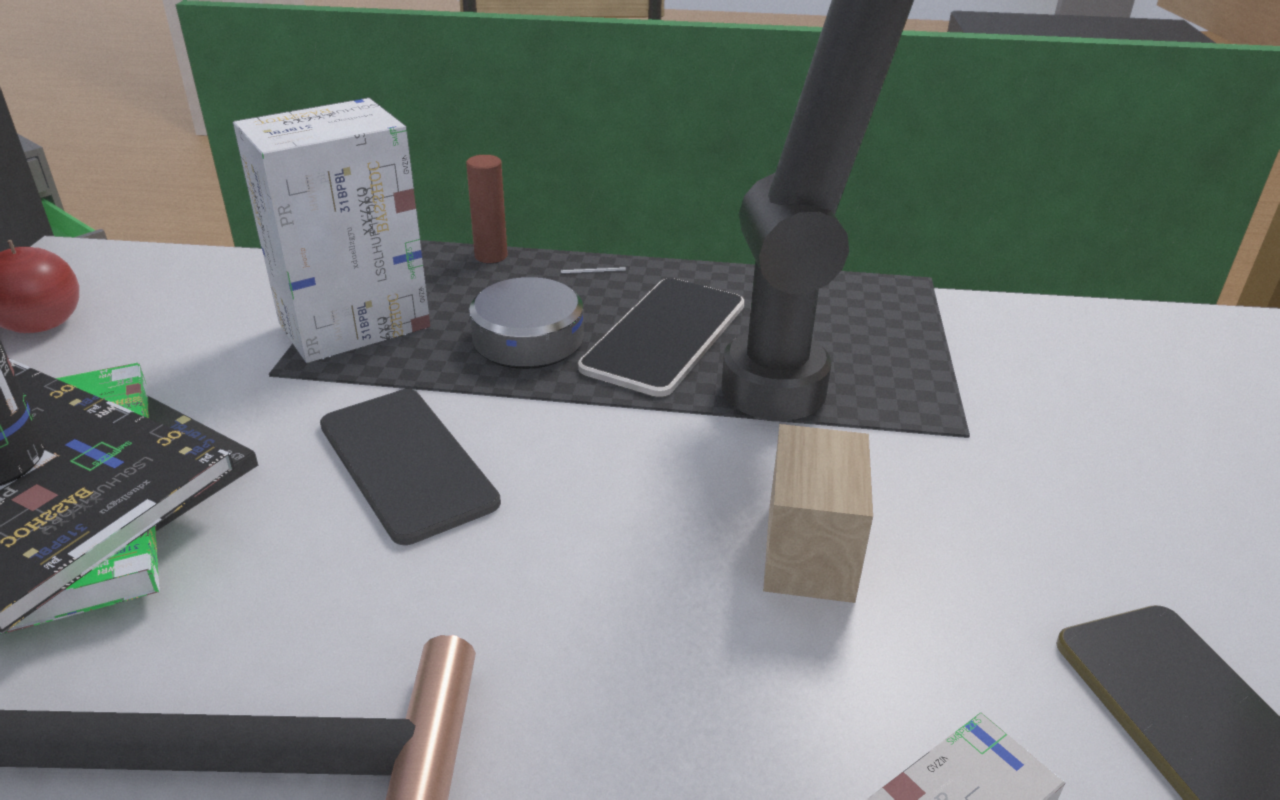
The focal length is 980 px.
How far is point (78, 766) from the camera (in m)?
0.443
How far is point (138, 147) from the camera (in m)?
3.275
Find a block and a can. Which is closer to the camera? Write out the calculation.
Block: pixel (819, 513), depth ~ 51.3 cm
Can: pixel (527, 322), depth ~ 71.3 cm
Compare the depths: 51.3 < 71.3
Closer: block
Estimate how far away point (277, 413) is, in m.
0.681
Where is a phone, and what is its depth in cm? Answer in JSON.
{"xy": [662, 337], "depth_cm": 75.0}
